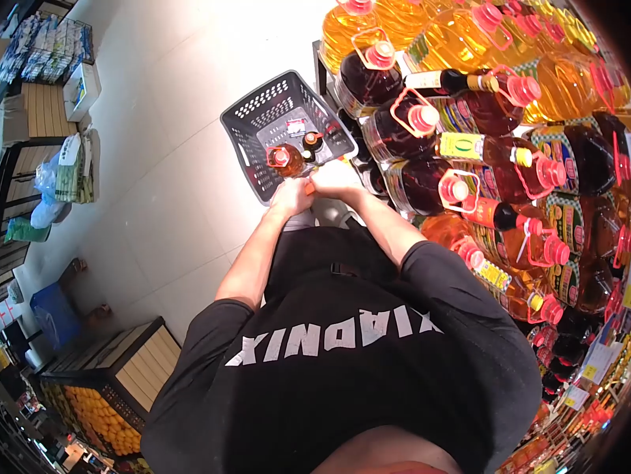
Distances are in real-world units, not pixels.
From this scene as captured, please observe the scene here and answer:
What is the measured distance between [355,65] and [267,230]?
1.466 ft

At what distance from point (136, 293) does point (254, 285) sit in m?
1.889

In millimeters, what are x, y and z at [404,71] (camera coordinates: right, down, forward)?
(265, -469, 537)

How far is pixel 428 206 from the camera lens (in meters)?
0.569

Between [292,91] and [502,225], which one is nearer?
[502,225]

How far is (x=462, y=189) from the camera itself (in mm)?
411

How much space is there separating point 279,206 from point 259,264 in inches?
6.67

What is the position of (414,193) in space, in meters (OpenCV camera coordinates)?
(0.248, -0.108, 0.561)

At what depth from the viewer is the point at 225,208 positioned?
1.392 m

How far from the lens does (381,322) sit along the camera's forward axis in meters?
0.251

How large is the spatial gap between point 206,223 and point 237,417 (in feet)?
4.744

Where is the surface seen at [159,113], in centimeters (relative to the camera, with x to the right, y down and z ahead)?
(-102.7, -85.1, 122.5)

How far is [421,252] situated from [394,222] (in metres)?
0.086

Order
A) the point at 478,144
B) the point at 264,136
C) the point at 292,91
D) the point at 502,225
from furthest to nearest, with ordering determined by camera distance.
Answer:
the point at 264,136, the point at 292,91, the point at 502,225, the point at 478,144

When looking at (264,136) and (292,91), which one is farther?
(264,136)

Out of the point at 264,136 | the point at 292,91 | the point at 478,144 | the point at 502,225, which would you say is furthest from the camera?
the point at 264,136

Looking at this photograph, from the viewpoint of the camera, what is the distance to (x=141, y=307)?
1.598 metres

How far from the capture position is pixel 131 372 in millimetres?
962

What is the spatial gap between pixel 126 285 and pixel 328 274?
6.662 ft

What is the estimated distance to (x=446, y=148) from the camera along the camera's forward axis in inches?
18.08

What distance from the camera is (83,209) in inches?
55.95

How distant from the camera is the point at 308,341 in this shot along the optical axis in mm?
246

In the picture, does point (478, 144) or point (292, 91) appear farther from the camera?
point (292, 91)
